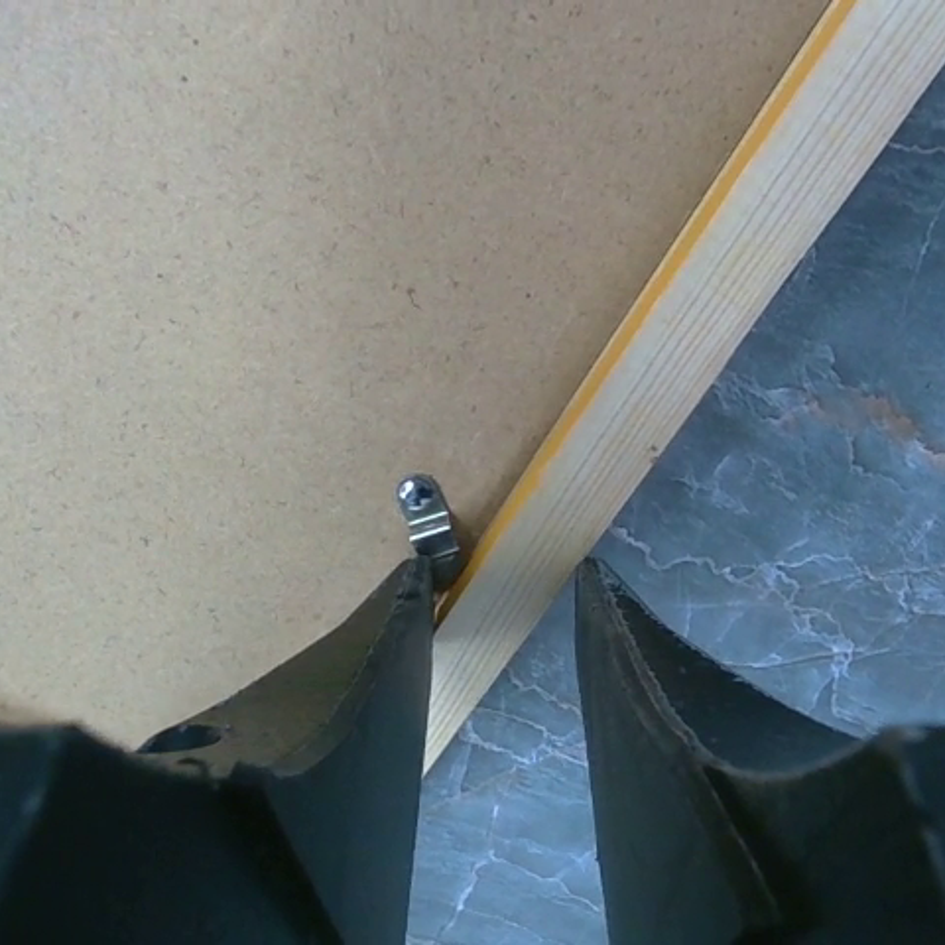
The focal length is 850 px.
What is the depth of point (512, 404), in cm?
14.8
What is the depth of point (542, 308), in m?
0.140
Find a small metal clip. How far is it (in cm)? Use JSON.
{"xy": [426, 516], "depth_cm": 15.6}
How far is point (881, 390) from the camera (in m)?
0.151
